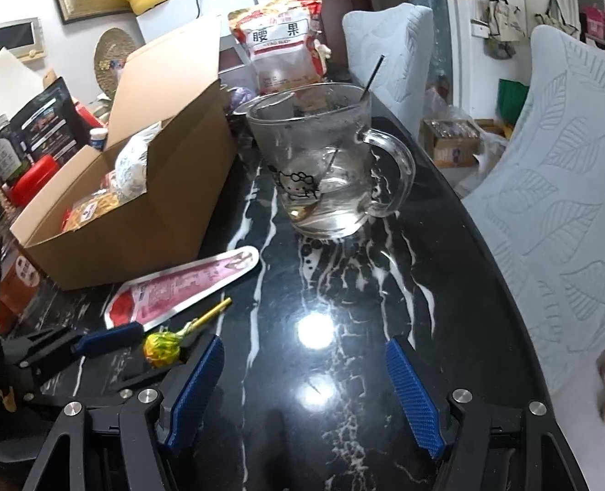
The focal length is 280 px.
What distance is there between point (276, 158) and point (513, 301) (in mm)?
194

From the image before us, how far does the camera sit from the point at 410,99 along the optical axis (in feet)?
1.623

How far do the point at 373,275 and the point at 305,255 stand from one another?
59 mm

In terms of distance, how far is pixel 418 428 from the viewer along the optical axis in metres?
0.070

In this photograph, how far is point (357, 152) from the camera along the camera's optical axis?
0.174 meters

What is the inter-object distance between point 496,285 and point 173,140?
282 millimetres

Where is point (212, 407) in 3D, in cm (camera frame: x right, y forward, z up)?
(-5.7, 15.1, -10.2)

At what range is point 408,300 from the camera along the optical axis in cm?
17.7

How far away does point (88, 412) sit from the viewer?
0.058 metres

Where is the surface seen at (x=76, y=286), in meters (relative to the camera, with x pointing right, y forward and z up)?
(-0.282, 0.265, -0.046)

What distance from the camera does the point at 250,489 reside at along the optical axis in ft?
0.360

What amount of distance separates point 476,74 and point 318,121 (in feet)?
6.599

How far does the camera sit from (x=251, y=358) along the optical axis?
17.2 cm

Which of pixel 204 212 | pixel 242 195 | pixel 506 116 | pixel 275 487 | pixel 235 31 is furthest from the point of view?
pixel 506 116

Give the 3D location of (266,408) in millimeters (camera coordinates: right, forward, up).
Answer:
(-22, 146, -96)

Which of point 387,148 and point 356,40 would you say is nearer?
point 387,148

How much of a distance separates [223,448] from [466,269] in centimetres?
20.4

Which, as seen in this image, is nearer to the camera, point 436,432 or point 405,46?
point 436,432

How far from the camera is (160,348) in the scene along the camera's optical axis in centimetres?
16.4

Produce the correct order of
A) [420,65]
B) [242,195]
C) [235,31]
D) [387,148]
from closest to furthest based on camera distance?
[387,148] → [242,195] → [235,31] → [420,65]

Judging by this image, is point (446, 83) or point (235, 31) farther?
point (446, 83)

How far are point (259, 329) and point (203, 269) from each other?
0.259 ft

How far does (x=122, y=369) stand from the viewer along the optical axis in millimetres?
181
